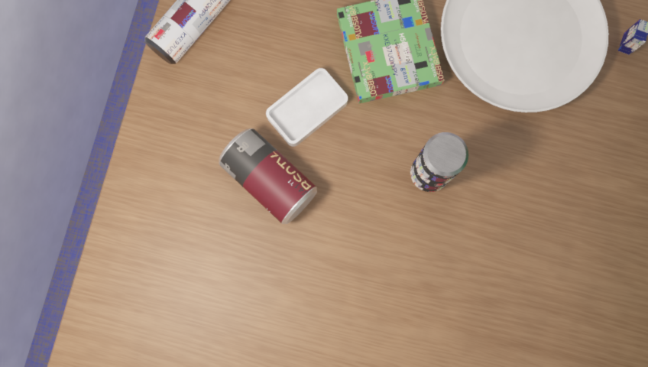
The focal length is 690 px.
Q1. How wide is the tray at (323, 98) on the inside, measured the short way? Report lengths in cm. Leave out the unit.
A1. 5.4

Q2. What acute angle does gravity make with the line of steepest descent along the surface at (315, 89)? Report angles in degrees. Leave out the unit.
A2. 90

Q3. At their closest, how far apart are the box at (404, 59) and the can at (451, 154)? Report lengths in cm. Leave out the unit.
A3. 9.0

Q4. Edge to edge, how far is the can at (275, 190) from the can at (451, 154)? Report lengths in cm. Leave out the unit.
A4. 12.8

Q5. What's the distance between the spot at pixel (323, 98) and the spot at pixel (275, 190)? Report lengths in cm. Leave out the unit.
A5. 16.3

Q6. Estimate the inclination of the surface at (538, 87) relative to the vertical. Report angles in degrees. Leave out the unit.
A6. 90

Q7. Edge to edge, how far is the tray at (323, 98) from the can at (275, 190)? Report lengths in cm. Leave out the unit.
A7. 2.2

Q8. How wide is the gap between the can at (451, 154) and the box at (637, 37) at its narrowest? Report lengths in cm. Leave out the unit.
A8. 29.2

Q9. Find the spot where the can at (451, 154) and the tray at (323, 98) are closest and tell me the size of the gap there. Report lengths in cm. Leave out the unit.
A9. 12.1

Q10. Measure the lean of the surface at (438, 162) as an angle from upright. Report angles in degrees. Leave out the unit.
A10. 90

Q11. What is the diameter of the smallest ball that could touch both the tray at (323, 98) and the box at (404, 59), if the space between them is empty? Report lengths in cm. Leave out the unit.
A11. 1.5

